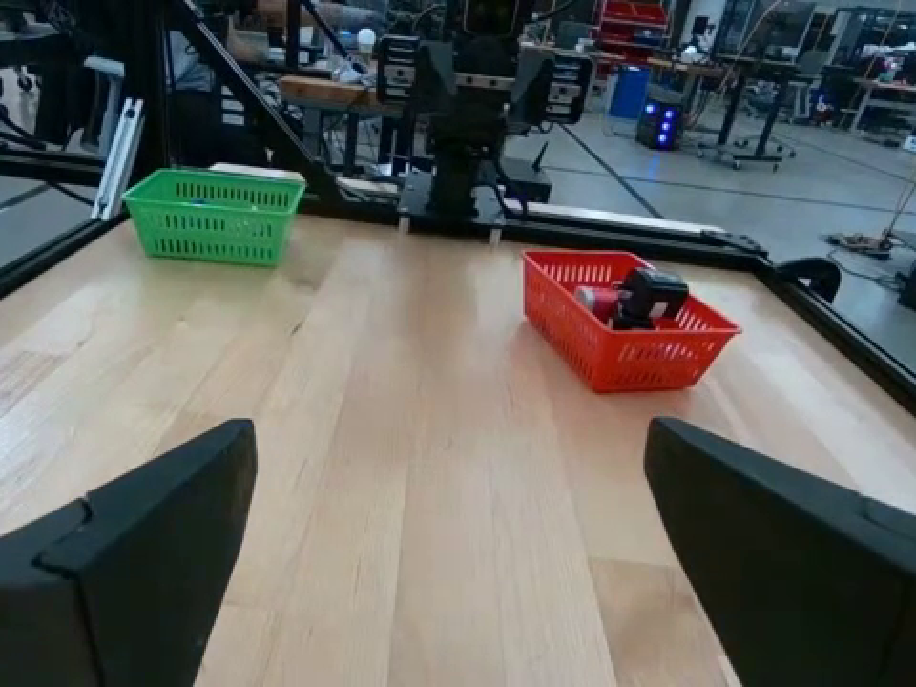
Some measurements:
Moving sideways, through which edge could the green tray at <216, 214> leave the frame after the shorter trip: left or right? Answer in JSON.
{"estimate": "left"}
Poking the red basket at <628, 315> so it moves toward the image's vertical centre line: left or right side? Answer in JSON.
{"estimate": "right"}
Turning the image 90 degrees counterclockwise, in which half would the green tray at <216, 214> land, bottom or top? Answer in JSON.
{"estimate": "bottom"}
